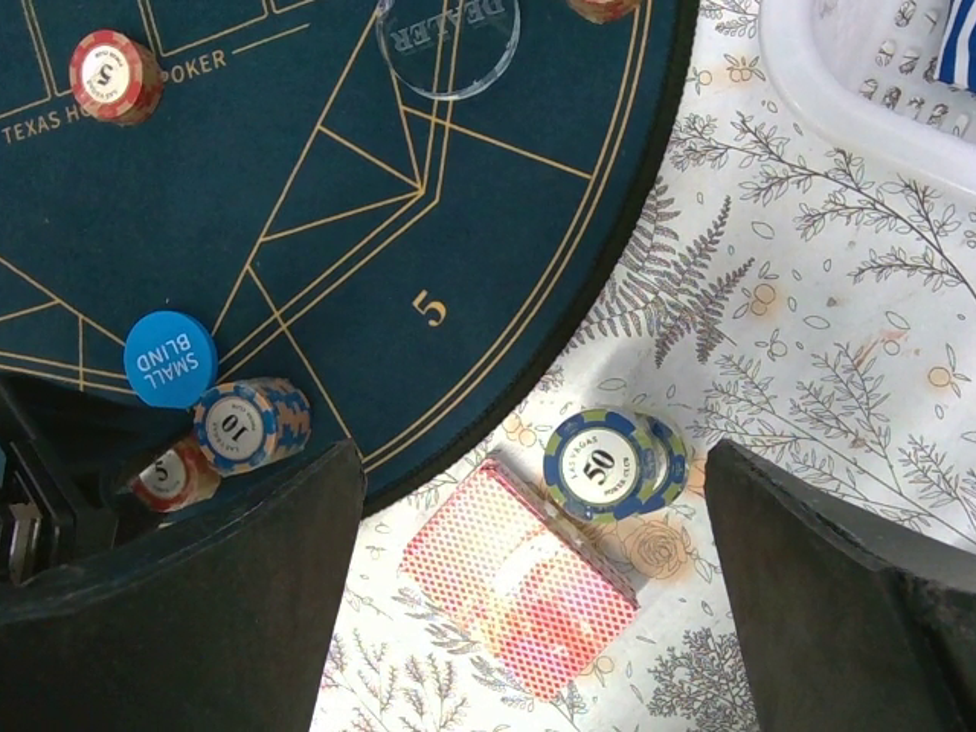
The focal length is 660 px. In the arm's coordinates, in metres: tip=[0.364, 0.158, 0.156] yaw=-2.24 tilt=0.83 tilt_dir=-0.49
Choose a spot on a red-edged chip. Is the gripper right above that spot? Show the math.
Red-edged chip: at (113, 67)
Where the gripper would land: (580, 409)
Gap right in the image ≈ -0.225 m
Gap up in the image ≈ 0.152 m
Image right, in the arm's axes = (cos(yaw), sin(yaw)) = (cos(-2.24), sin(-2.24)) = (-0.620, -0.784)
Image up, in the arm's axes = (-sin(yaw), cos(yaw)) = (0.784, -0.620)
Move = gap right * image right + gap up * image up = -0.225 * (-0.620, -0.784) + 0.152 * (0.784, -0.620) = (0.259, 0.082) m
Goal = tip + move = (0.364, 0.158) + (0.259, 0.082) = (0.623, 0.240) m
Distance to move = sqrt(0.259^2 + 0.082^2) = 0.272 m
Lined up (within 0.02 m)? 0.272 >= 0.02, so no
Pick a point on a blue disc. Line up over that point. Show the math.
Blue disc: at (171, 359)
Where the gripper would land: (580, 409)
Gap right in the image ≈ -0.210 m
Gap up in the image ≈ 0.015 m
Image right, in the arm's axes = (cos(yaw), sin(yaw)) = (cos(-2.24), sin(-2.24)) = (-0.620, -0.784)
Image up, in the arm's axes = (-sin(yaw), cos(yaw)) = (0.784, -0.620)
Move = gap right * image right + gap up * image up = -0.210 * (-0.620, -0.784) + 0.015 * (0.784, -0.620) = (0.142, 0.155) m
Goal = tip + move = (0.364, 0.158) + (0.142, 0.155) = (0.506, 0.313) m
Distance to move = sqrt(0.142^2 + 0.155^2) = 0.210 m
Lined up to begin with (within 0.02 m)? 0.210 >= 0.02, so no
